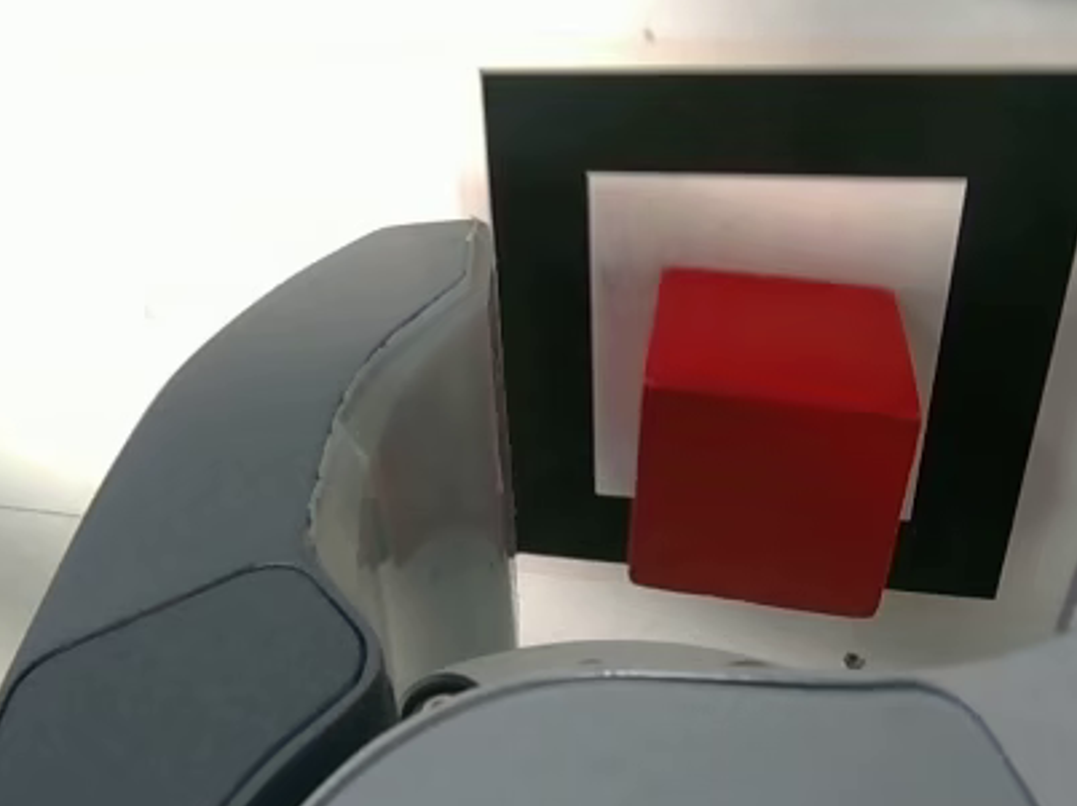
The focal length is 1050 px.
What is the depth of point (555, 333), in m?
0.200
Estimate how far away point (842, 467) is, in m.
0.154
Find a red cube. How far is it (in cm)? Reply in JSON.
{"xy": [783, 408], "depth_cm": 15.2}
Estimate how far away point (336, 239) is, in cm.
20.1
